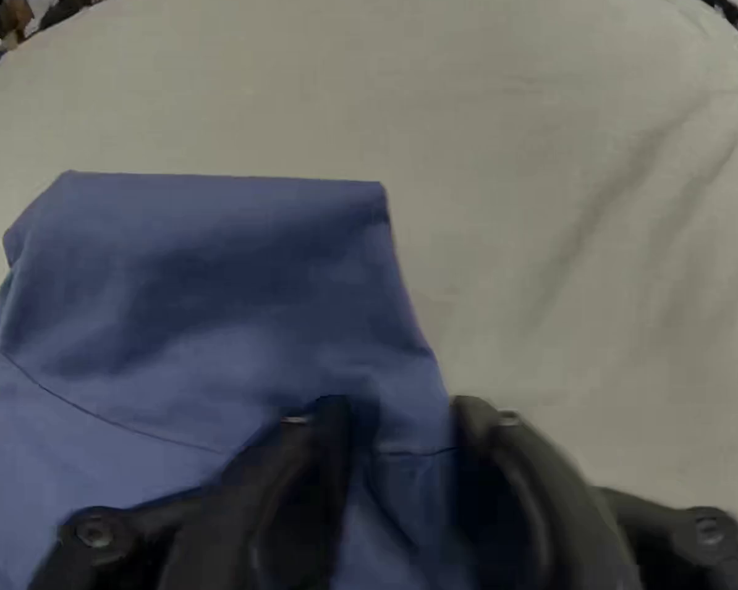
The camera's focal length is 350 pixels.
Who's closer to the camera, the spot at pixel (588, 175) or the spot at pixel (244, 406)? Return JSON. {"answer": "spot at pixel (244, 406)"}
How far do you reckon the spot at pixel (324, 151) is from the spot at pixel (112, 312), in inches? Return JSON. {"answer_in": 4.5}
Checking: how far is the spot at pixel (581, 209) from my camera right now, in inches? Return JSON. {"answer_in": 5.2}
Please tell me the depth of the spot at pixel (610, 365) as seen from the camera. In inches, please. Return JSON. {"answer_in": 4.3}
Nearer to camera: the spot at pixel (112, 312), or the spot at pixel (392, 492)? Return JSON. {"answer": "spot at pixel (392, 492)"}
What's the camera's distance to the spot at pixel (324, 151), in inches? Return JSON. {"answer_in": 6.1}
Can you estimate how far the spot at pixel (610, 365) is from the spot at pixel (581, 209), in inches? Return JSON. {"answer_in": 2.7}
